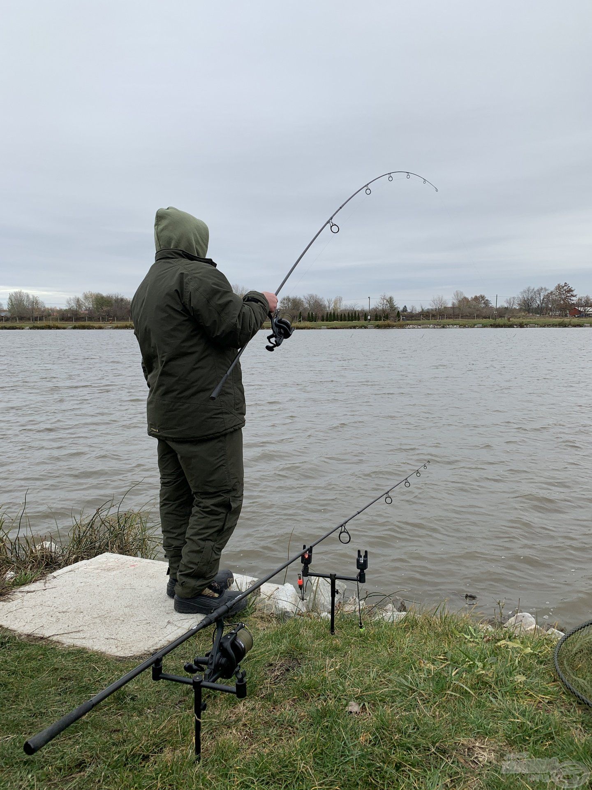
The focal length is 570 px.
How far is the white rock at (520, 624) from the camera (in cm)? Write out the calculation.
Opposite edges: (504, 625), (536, 621)
Real size ≈ 22.2 cm
Apparent size = √((536 − 504)² + (625 − 621)²) = 32 px
Distance = focal length × real size ÷ apparent size = 570 × 22.2 ÷ 32 = 395.4 cm
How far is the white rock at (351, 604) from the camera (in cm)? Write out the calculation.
Opposite edges: (341, 605), (365, 605)
Real size ≈ 16.7 cm
Apparent size = 365 − 341 = 24 px
Distance = focal length × real size ÷ apparent size = 570 × 16.7 ÷ 24 = 396.6 cm
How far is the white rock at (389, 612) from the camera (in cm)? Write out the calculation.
Opposite edges: (375, 610), (406, 615)
Real size ≈ 20.8 cm
Apparent size = √((406 − 375)² + (615 − 610)²) = 31 px
Distance = focal length × real size ÷ apparent size = 570 × 20.8 ÷ 31 = 382.5 cm
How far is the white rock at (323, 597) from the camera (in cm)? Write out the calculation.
Opposite edges: (308, 595), (343, 595)
Real size ≈ 25.4 cm
Apparent size = 343 − 308 = 35 px
Distance = focal length × real size ÷ apparent size = 570 × 25.4 ÷ 35 = 413.7 cm
